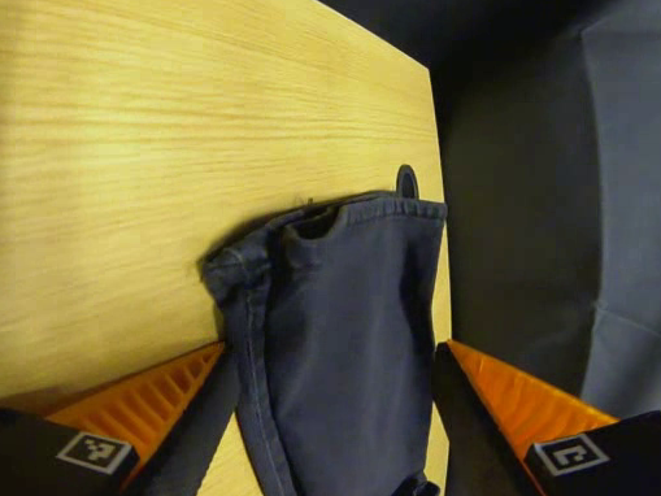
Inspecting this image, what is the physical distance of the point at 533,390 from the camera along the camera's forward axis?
10.7cm

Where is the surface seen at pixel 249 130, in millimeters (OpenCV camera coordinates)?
(-36, -58, 175)

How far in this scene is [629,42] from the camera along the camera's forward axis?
310 millimetres

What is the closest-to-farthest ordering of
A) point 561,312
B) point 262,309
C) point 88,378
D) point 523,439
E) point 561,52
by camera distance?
1. point 523,439
2. point 88,378
3. point 262,309
4. point 561,52
5. point 561,312

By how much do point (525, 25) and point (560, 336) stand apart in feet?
1.404

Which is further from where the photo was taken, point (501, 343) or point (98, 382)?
point (501, 343)

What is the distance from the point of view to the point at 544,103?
1.264 feet

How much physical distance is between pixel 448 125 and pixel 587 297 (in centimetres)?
29.2

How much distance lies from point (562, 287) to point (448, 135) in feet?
0.824

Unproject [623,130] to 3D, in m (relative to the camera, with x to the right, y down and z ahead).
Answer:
(0.321, -0.131, 0.353)

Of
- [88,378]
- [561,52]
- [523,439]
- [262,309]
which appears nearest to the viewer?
[523,439]

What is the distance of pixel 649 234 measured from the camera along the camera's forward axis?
37.6 cm

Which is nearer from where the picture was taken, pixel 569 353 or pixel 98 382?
pixel 98 382

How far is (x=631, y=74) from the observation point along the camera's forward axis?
324mm

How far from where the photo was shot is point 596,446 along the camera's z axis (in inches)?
2.67

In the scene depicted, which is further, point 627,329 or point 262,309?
point 627,329

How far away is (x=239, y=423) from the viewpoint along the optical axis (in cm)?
17.2

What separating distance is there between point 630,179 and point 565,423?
16.31 inches

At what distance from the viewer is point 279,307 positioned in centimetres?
17.6

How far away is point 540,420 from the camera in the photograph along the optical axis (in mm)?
90

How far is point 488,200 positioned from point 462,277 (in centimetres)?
11.6

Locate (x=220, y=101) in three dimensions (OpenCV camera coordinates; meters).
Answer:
(-0.046, -0.067, 0.157)

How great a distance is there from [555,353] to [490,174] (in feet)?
0.910
